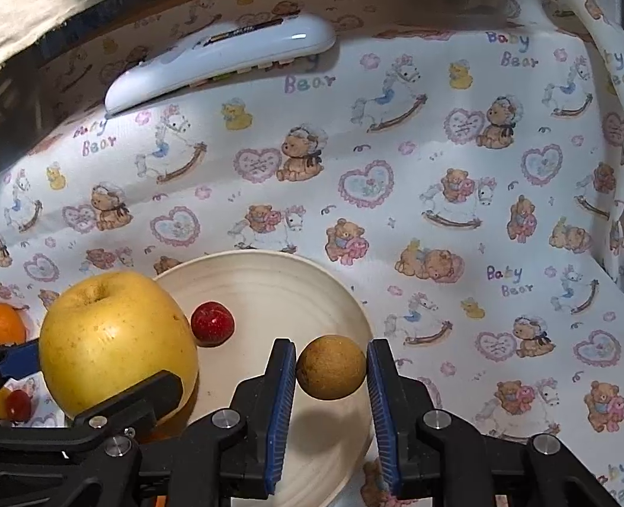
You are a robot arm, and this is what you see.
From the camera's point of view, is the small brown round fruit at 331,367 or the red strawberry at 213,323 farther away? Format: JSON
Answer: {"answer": "red strawberry"}
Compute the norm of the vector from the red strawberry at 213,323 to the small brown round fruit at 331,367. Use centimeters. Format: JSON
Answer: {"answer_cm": 12.3}
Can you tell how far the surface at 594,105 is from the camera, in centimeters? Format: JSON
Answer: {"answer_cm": 18.3}
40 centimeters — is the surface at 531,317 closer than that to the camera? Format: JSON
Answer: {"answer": true}
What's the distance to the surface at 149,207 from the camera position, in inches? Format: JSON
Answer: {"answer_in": 8.8}
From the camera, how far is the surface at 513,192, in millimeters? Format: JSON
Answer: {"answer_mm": 225}
